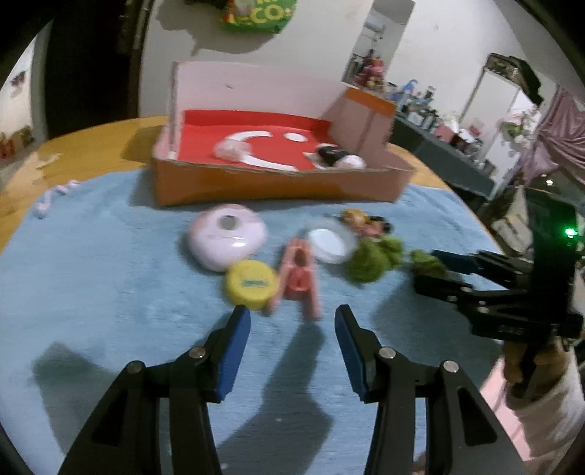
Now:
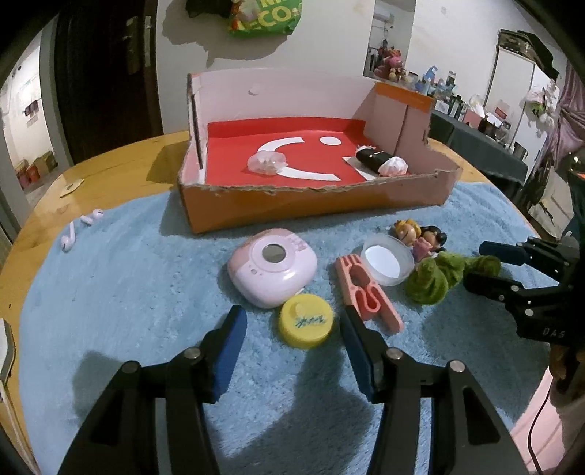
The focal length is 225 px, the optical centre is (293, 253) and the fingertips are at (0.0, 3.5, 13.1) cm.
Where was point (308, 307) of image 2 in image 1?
[255, 272]
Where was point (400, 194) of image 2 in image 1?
[353, 187]
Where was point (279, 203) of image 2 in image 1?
[240, 183]
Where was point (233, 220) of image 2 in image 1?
[197, 195]
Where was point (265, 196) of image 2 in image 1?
[228, 174]
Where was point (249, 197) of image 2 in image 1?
[213, 175]
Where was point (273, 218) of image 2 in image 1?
[233, 197]
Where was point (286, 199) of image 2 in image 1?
[246, 180]
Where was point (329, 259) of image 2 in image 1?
[279, 236]
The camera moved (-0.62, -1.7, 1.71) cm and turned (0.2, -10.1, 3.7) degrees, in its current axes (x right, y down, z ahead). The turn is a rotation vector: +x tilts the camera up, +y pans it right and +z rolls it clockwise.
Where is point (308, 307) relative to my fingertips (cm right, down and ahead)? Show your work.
Match in image 1: (255, 272)
Lens distortion: small
Corrected for the turn = (255, 272) rotated by (-0.2, 10.1, -3.7) degrees = (296, 274)
Disparity in y = 274 - 307 = -33 px
Pixels from centre = 274 - 253 = 21 px
Depth = (focal length * move down - pixels from centre * move ahead) / disparity = (225 * (-1.7) - 21 * 1.71) / (-33) = (-382.5 - 35.91) / (-33) = -418.41 / (-33) = 12.7 cm
Right of the camera = (x - centre x) * depth / focal length = (308 - 293) * 12.7 / 225 = 0.8 cm
Down from the camera = (y - centre y) * depth / focal length = (307 - 253) * 12.7 / 225 = 3.0 cm
Offset = (right, down, depth) - fingertips = (0.8, 3.0, 12.7) - (0.0, 3.5, 13.1) = (0.8, -0.5, -0.4) cm
Is that point where the fingertips would close? yes
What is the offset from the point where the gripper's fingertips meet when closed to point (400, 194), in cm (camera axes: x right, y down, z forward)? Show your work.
Match in image 1: (353, 187)
Lens distortion: too large to triangulate
Depth ≈ 17.7 cm
Right of the camera ≈ 9.5 cm
Down from the camera ≈ -5.1 cm
Offset = (right, down, depth) - fingertips = (9.5, -5.1, 17.7) - (0.0, 3.5, 13.1) = (9.5, -8.6, 4.6) cm
Is that point where the fingertips would close? no
